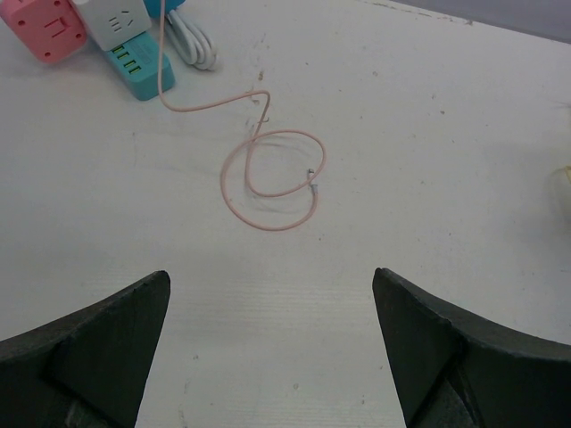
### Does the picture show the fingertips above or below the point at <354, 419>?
Above.

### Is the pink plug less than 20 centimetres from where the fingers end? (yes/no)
No.

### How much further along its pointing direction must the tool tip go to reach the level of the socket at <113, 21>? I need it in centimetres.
28.8

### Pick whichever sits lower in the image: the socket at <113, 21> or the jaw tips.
The jaw tips.

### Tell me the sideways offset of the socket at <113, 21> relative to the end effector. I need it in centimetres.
16.4 left

